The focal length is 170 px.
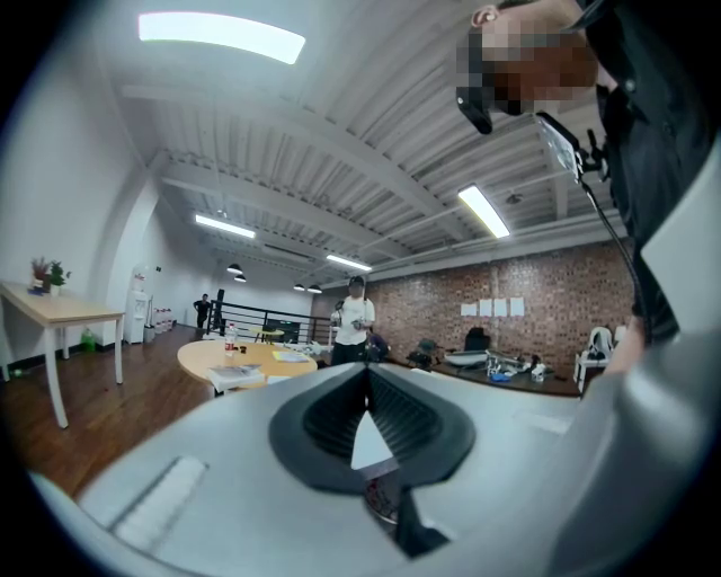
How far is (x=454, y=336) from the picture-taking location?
2.85 m

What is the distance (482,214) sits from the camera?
152.7 centimetres

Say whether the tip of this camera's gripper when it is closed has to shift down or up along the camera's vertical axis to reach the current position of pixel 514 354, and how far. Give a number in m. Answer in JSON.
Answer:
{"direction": "down", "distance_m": 1.081}

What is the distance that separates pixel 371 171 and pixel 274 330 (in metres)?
2.59

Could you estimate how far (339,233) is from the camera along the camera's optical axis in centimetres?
297.5

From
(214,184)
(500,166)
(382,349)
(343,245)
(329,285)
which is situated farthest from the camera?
(329,285)

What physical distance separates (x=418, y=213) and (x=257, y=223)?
338.0 centimetres

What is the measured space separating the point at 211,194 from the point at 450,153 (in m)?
3.25

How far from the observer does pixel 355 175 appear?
6.567 feet

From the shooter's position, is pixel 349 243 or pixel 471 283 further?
pixel 349 243

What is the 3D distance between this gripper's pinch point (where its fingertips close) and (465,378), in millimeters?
1391

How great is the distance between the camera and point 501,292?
7.672 feet

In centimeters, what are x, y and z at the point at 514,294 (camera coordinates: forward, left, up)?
(216.5, -242.4, -23.3)

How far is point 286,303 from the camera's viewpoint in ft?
15.38

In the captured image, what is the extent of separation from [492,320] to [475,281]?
763mm

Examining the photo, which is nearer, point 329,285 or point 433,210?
point 433,210

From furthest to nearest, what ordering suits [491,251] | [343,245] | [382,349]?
[343,245]
[382,349]
[491,251]

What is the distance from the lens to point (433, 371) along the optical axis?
4.221 ft

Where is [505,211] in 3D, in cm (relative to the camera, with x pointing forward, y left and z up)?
(206.6, -222.5, 106.6)

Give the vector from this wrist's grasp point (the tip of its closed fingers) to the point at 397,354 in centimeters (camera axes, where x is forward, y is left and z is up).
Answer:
(369.1, -83.8, -171.2)

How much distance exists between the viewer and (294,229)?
11.845 feet

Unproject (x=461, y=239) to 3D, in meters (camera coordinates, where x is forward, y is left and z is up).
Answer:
(2.675, -1.735, 0.707)

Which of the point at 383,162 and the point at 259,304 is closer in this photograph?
the point at 383,162

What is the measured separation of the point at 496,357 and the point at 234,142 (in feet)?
11.42

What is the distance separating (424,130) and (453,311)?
9.557 feet

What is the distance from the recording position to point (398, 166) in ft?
5.81

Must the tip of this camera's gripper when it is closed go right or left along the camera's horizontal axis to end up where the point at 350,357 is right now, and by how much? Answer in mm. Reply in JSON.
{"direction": "left", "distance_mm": 107}
